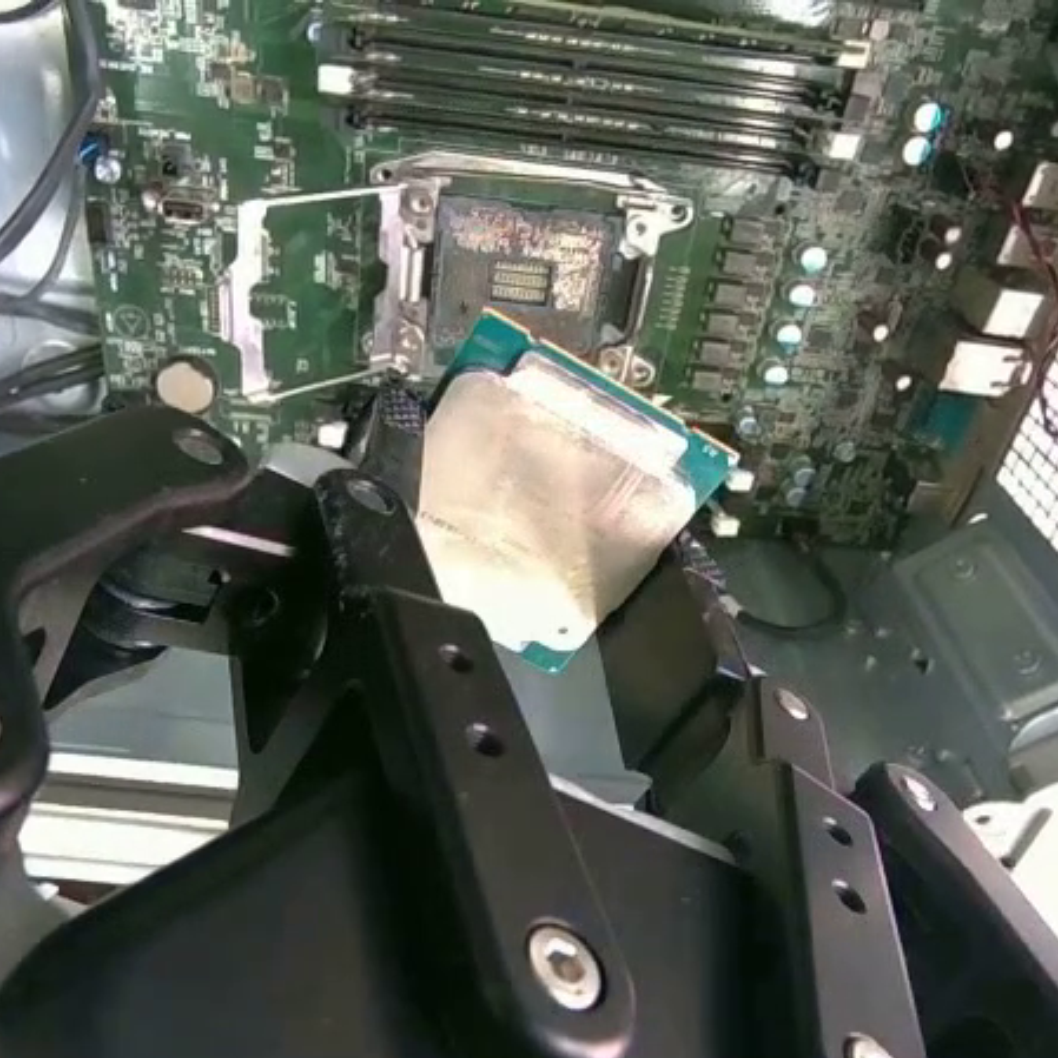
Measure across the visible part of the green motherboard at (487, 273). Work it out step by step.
Actual size ≈ 29.0 cm
Opposite edges: (97, 273), (990, 273)
Apparent size = 990 - 97 = 893 px
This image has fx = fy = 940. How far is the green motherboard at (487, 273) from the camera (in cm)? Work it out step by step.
Depth = focal length · actual size / apparent size = 940 · 29.0 / 893 = 30.5 cm
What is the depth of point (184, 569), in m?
0.102
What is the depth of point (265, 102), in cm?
28.1
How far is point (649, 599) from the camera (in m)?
0.146
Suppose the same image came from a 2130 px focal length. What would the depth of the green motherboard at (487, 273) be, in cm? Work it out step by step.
Depth = focal length · actual size / apparent size = 2130 · 29.0 / 893 = 69.2 cm
